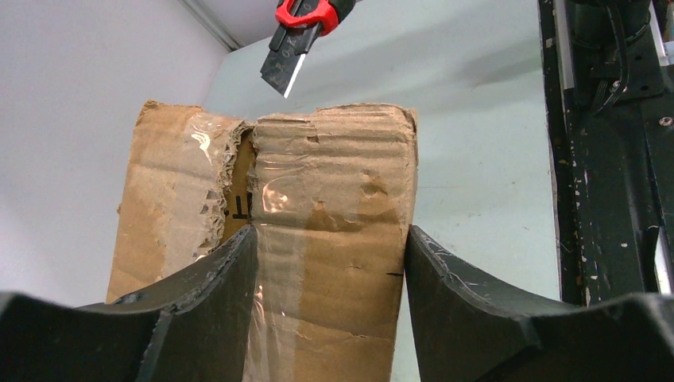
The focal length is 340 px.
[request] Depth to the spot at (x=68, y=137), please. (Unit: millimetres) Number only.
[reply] 601
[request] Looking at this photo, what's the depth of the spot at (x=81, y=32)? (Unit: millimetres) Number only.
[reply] 630
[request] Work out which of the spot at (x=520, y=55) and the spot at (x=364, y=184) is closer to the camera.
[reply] spot at (x=364, y=184)
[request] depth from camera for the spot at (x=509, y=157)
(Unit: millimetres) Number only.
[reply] 394
